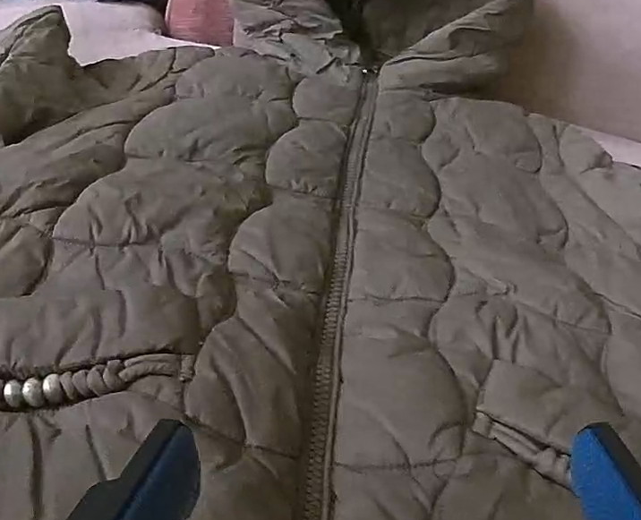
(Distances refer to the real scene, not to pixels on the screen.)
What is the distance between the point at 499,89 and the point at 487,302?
439mm

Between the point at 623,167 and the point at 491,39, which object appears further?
the point at 491,39

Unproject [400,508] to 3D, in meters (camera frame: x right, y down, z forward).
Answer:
(0.026, 0.086, 0.175)

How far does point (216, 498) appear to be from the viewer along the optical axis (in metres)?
0.163

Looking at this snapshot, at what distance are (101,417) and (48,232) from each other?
5.00 inches

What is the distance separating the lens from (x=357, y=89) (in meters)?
0.472

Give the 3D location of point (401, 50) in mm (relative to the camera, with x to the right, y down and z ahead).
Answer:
(80, -219, 542)

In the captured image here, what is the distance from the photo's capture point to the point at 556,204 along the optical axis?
390 mm

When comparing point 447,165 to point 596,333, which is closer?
point 596,333

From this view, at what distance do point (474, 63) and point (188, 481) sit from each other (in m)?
0.499

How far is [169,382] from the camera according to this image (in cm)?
19.8

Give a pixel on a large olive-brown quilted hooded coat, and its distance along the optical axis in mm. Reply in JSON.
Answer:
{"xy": [340, 285], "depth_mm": 278}

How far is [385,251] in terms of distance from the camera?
0.992 feet

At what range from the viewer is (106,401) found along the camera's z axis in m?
0.187

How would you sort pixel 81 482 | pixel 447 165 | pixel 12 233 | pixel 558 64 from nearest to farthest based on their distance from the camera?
1. pixel 81 482
2. pixel 12 233
3. pixel 447 165
4. pixel 558 64

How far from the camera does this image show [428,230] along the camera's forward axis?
33.2cm

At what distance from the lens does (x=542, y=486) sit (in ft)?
0.604

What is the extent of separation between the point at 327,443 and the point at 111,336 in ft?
0.311
